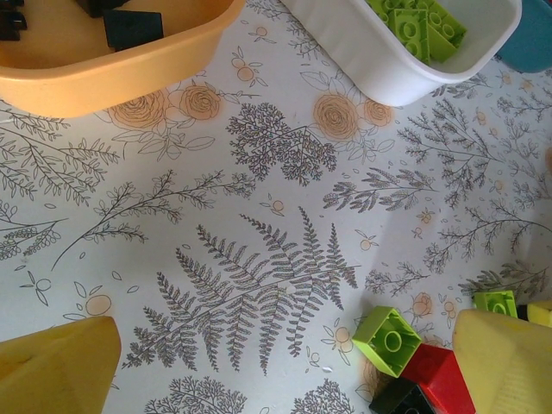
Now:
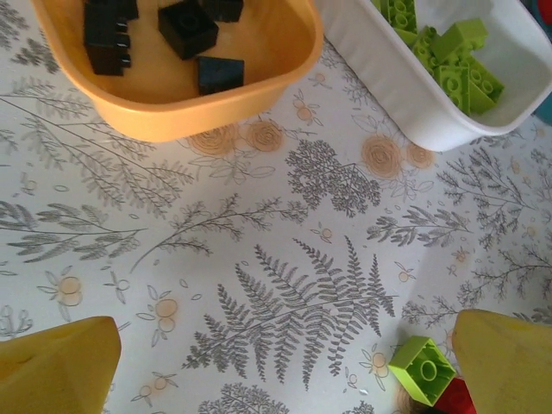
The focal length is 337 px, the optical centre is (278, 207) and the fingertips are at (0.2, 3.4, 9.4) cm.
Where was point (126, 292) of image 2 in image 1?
[48, 293]
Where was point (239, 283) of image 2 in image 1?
[181, 269]
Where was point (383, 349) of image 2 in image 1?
[346, 323]
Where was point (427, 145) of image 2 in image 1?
[385, 100]
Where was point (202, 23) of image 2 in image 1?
out of view
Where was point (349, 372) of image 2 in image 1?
[311, 350]
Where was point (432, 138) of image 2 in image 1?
[390, 92]
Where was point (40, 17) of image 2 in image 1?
out of view
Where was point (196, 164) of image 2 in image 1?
[121, 140]
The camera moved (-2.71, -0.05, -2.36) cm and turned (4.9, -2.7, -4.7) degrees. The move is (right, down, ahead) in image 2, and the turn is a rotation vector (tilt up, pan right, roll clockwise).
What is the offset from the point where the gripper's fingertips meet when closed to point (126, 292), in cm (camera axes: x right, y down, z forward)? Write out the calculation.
Same point in image 1: (48, 293)
Lens distortion: small
With the camera's turn undone = (48, 293) rotated by (-4.9, 2.7, 4.7) degrees = (58, 303)
Parallax in x = 58 − 126 = -68 px
Pixels from centre = 58 − 278 = -220 px
Depth = (focal length × move right − pixels from centre × move ahead) / parallax = (337 × (-2.71) − (-220) × (-2.36)) / (-68) = (-913.27 − 519.2) / (-68) = -1432.47 / (-68) = 21.1 cm
Right of the camera ≈ -9.6 cm
Down from the camera ≈ 5.4 cm
From the fingertips = (right, down, depth) − fingertips = (-9.6, 5.4, 21.1) − (0.2, 3.4, 9.4) = (-9.8, 2.0, 11.7) cm
Would the fingertips close on that exact spot? no
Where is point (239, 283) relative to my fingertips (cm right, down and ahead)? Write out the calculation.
Same point in image 1: (181, 269)
Lens distortion: small
With the camera's turn undone = (181, 269) rotated by (-4.9, 2.7, 4.7) degrees = (190, 291)
Parallax in x = 190 − 239 = -49 px
Pixels from centre = 190 − 278 = -88 px
Depth = (focal length × move right − pixels from centre × move ahead) / parallax = (337 × (-2.71) − (-88) × (-2.36)) / (-49) = (-913.27 − 207.68) / (-49) = -1120.95 / (-49) = 22.9 cm
Right of the camera = (x − centre x) × depth / focal length = (239 − 278) × 22.9 / 337 = -2.7 cm
Down from the camera = (y − centre y) × depth / focal length = (283 − 207) × 22.9 / 337 = 5.2 cm
From the fingertips = (right, down, depth) − fingertips = (-2.7, 5.2, 22.9) − (0.2, 3.4, 9.4) = (-2.9, 1.8, 13.5) cm
Would the fingertips close on that exact spot? no
